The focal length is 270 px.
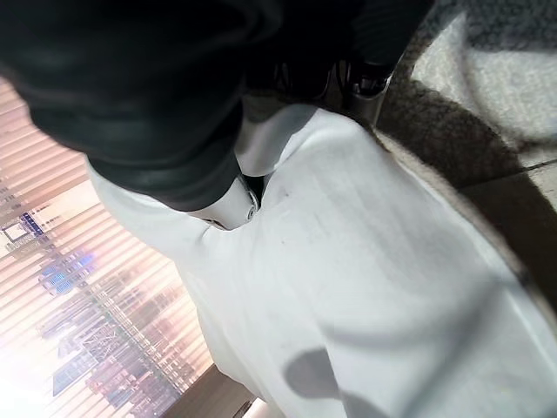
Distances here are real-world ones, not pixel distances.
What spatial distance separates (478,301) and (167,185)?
0.097m

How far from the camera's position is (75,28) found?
0.124 feet

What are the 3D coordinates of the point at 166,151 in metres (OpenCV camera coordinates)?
(-0.023, -0.017, 0.065)

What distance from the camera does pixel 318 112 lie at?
8.5cm

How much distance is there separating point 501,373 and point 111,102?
122mm

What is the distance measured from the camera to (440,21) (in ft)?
0.350

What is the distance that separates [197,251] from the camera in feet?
0.417

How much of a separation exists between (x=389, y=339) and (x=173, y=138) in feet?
0.281

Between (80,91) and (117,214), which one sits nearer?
(80,91)

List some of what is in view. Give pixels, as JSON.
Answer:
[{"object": "white sheet", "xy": [391, 288]}]

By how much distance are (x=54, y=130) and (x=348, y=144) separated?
0.074 m

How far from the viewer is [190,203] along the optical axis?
79mm

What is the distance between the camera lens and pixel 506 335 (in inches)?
3.23

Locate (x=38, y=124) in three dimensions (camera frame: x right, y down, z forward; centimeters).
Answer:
(-4.9, -2.1, 6.0)

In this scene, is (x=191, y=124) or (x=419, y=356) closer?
(x=191, y=124)

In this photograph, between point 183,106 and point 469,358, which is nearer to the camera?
point 183,106

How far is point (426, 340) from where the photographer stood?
85mm

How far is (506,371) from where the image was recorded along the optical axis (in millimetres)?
80
